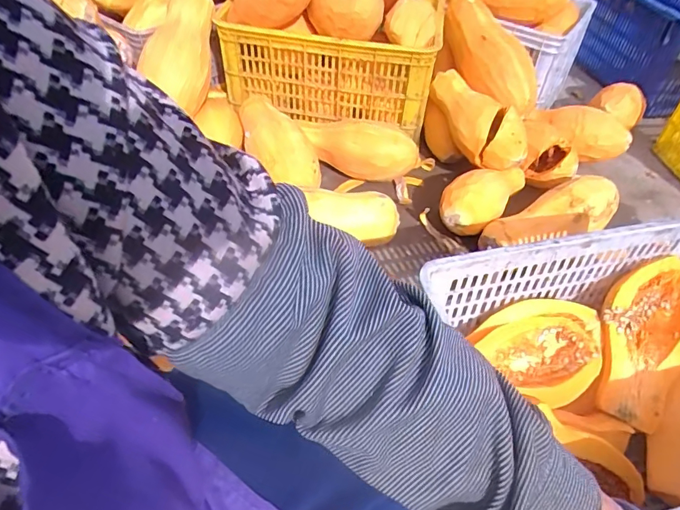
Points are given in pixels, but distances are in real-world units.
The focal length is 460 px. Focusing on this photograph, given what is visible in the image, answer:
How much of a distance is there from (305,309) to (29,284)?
4.30 inches

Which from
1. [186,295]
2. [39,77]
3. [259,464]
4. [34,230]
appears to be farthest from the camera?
[259,464]

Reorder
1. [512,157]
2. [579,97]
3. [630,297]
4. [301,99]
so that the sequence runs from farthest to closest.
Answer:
[579,97], [301,99], [512,157], [630,297]

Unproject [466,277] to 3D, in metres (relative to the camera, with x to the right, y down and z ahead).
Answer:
(0.182, 0.032, 0.656)

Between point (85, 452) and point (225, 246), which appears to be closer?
point (85, 452)

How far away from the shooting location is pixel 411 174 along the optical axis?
122.6cm

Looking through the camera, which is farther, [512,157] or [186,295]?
[512,157]

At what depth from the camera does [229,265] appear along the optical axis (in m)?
0.194

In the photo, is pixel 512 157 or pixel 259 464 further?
pixel 512 157

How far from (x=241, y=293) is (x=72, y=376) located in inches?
2.78

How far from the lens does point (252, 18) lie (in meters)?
1.049

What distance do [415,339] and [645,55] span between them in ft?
5.538

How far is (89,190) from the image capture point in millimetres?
160

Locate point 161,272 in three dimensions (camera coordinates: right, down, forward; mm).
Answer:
(-70, 7, 184)

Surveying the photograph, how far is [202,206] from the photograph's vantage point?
0.191 metres

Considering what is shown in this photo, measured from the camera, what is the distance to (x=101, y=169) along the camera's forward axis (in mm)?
160

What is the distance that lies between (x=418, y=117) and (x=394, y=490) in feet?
3.437

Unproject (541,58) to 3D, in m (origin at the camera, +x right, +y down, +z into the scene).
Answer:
(0.568, -0.554, 1.282)

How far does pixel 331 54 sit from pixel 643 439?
94.6cm

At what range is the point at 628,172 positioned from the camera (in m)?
1.236

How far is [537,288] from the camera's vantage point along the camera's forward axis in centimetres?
72.2

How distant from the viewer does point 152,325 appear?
0.650 ft

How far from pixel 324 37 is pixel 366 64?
0.121 meters
